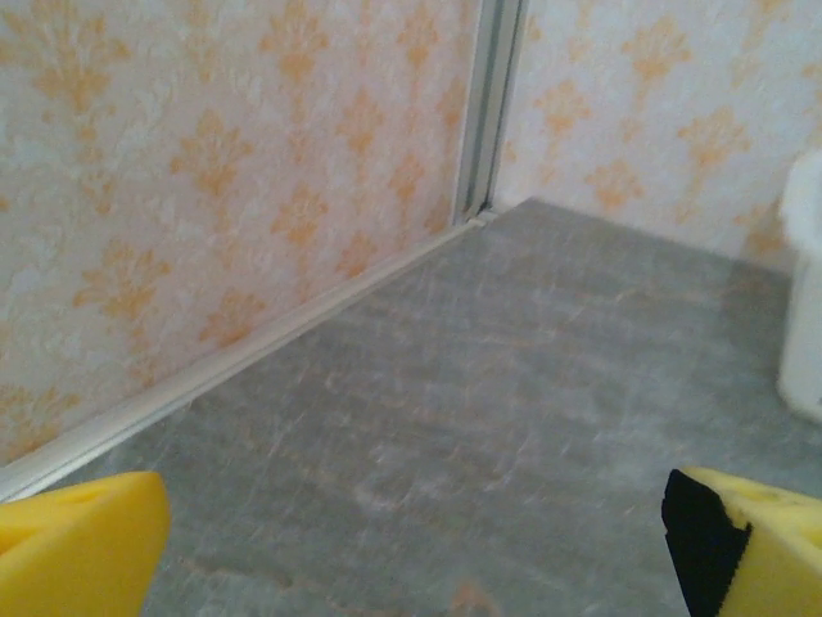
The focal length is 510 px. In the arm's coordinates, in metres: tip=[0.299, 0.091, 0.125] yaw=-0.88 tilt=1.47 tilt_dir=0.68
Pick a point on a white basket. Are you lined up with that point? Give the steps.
White basket: at (800, 372)
Where the gripper would land, going straight down: below the image
Gap right in the image ≈ 0.223 m
Gap up in the image ≈ 0.160 m
Image right, in the arm's axes = (cos(yaw), sin(yaw)) = (cos(-0.88), sin(-0.88)) = (0.637, -0.771)
Image up, in the arm's axes = (-sin(yaw), cos(yaw)) = (0.771, 0.637)
Move = gap right × image right + gap up × image up = 0.223 × (0.637, -0.771) + 0.160 × (0.771, 0.637) = (0.265, -0.070) m
Target = tip + move = (0.299, 0.091) + (0.265, -0.070) = (0.564, 0.021) m
Length of the move = √(0.265² + (-0.070)²) = 0.274 m
Lined up (within 0.02 m)? 0.274 ≥ 0.02, so no
